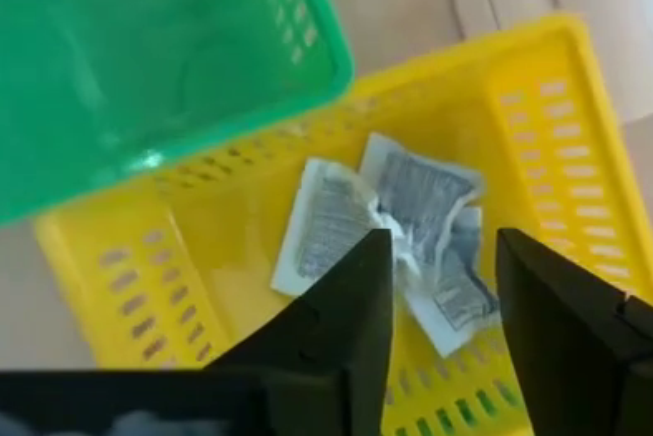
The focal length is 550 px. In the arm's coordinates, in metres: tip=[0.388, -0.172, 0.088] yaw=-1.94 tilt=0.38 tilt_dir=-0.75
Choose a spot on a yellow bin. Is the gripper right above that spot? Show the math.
Yellow bin: pixel (163, 246)
Going straight down, the gripper lands at: (396, 219)
Offset right in the image ~ -0.079 m
Offset up in the image ~ -0.007 m
Image right, in the arm's axes = (cos(yaw), sin(yaw)) = (cos(-1.94), sin(-1.94)) = (-0.361, -0.933)
Image up, in the arm's axes = (-sin(yaw), cos(yaw)) = (0.933, -0.361)
Move = offset right * image right + offset up * image up = -0.079 * (-0.361, -0.933) + (-0.007) * (0.933, -0.361) = (0.022, 0.076) m
Goal = tip + move = (0.388, -0.172) + (0.022, 0.076) = (0.410, -0.096) m
Distance to move = sqrt(0.022**2 + 0.076**2) = 0.079 m
Lined up (within 0.02 m)? 0.079 >= 0.02, so no
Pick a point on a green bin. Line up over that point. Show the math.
Green bin: pixel (106, 25)
Going straight down, the gripper lands at: (396, 219)
Offset right in the image ~ -0.100 m
Offset up in the image ~ 0.066 m
Image right, in the arm's axes = (cos(yaw), sin(yaw)) = (cos(-1.94), sin(-1.94)) = (-0.361, -0.933)
Image up, in the arm's axes = (-sin(yaw), cos(yaw)) = (0.933, -0.361)
Move = offset right * image right + offset up * image up = -0.100 * (-0.361, -0.933) + 0.066 * (0.933, -0.361) = (0.098, 0.069) m
Goal = tip + move = (0.388, -0.172) + (0.098, 0.069) = (0.486, -0.103) m
Distance to move = sqrt(0.098**2 + 0.069**2) = 0.120 m
Lined up already (within 0.02 m)? 0.120 >= 0.02, so no
